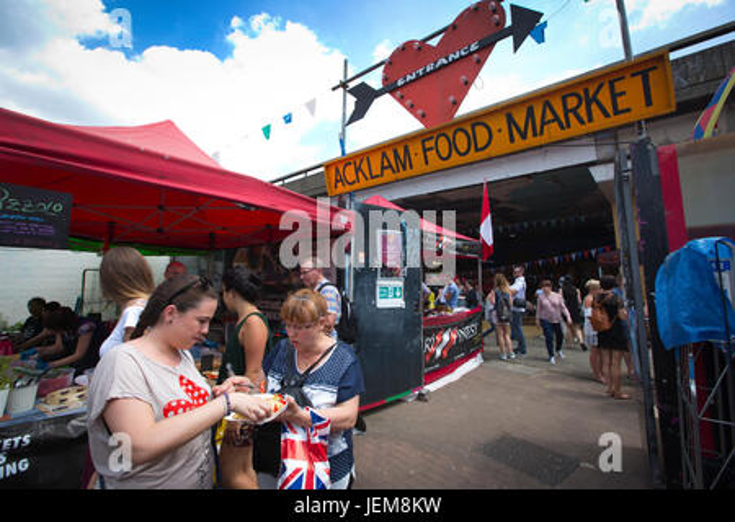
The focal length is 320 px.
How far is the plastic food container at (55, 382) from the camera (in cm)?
232.2
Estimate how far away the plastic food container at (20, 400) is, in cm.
195.4
